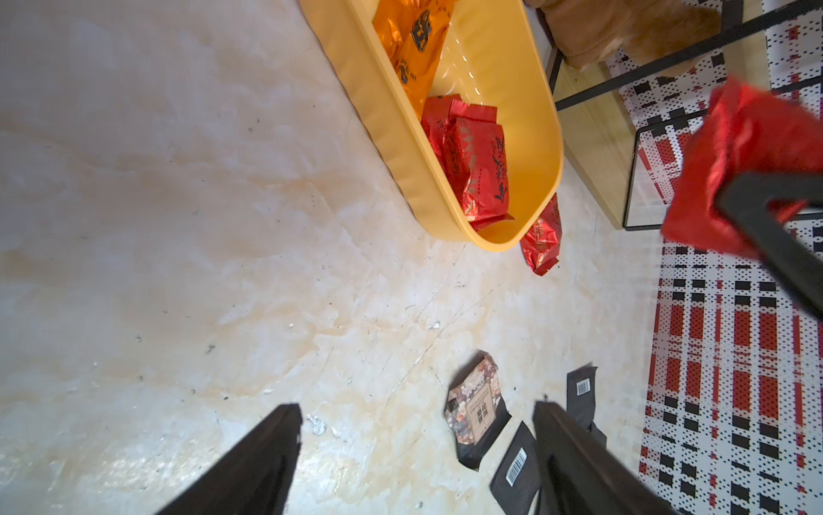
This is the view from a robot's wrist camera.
(1) which direction should the gripper slide sideways so it gets farther from the smooth glossy yellow plastic tub at 490,68?
Solution: left
(2) What displacement of the smooth glossy yellow plastic tub at 490,68, in camera-frame left/right, up/down and forward/back, would make it coincide with the orange bag at 409,24?
Solution: 0.076 m left / 0.005 m up / 0.047 m back
